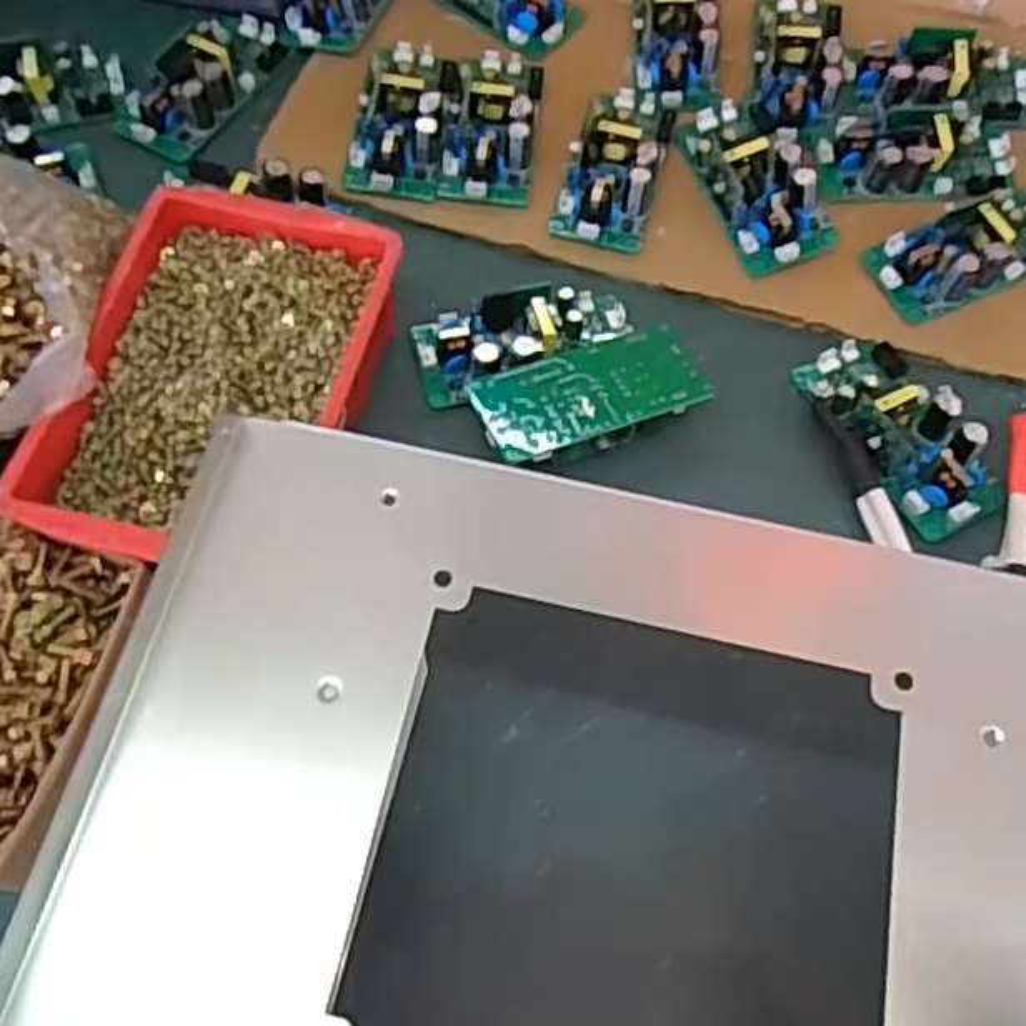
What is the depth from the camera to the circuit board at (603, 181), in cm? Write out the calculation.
Opposite edges: (633, 89), (592, 246)
Physical size across the view ~ 9.6 cm
Size in the image = sqrt((633 - 592)**2 + (246 - 89)**2) = 162 px
Focal length ~ 1000 px
Distance from the camera = focal length * physical size / size in the image = 1000 * 9.6 / 162 = 59.3 cm
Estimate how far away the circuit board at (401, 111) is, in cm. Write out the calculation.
Opposite edges: (423, 48), (389, 196)
Physical size across the view ~ 9.1 cm
Size in the image = sqrt((423 - 389)**2 + (196 - 48)**2) = 152 px
Distance from the camera = focal length * physical size / size in the image = 1000 * 9.1 / 152 = 59.9 cm
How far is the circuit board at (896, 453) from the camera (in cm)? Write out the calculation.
Opposite edges: (845, 339), (957, 533)
Physical size across the view ~ 11.6 cm
Size in the image = sqrt((957 - 845)**2 + (533 - 339)**2) = 224 px
Distance from the camera = focal length * physical size / size in the image = 1000 * 11.6 / 224 = 51.8 cm
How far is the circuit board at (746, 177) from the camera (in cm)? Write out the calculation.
Opposite edges: (717, 97), (805, 261)
Physical size across the view ~ 10.8 cm
Size in the image = sqrt((805 - 717)**2 + (261 - 97)**2) = 186 px
Distance from the camera = focal length * physical size / size in the image = 1000 * 10.8 / 186 = 58.1 cm
